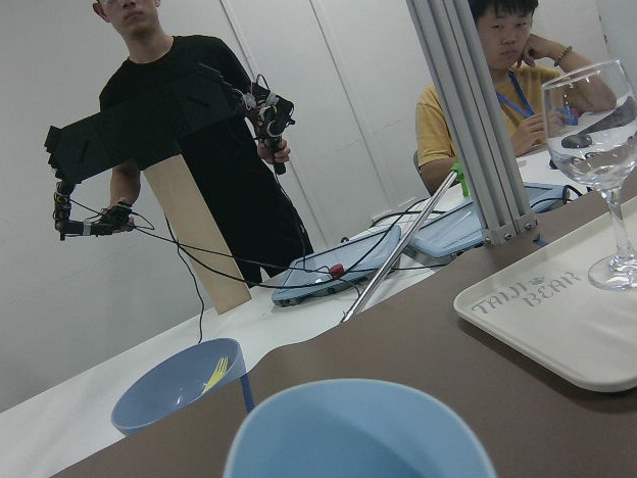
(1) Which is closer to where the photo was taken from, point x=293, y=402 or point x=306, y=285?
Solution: point x=293, y=402
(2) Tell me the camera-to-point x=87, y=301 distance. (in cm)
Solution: 227.9
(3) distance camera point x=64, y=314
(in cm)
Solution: 226.0
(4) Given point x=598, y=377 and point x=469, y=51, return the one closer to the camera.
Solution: point x=598, y=377
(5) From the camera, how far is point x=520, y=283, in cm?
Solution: 51.6
